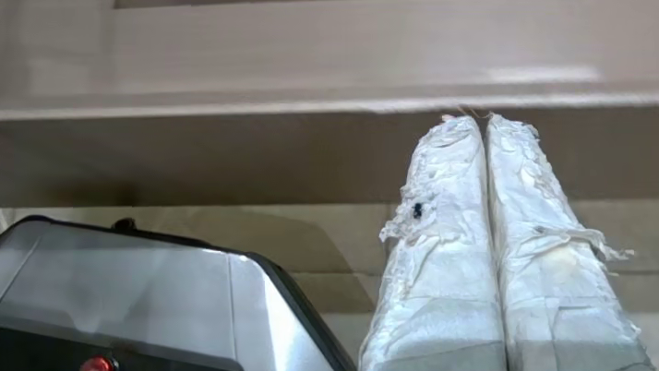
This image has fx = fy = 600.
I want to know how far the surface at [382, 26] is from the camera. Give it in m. About 0.551 meters
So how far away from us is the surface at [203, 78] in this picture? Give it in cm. About 57.9 centimeters
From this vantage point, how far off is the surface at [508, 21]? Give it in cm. About 52.5 centimeters
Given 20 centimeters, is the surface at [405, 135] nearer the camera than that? No
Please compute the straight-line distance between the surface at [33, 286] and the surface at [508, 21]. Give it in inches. About 19.3 inches
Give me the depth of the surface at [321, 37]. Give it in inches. About 22.2 inches
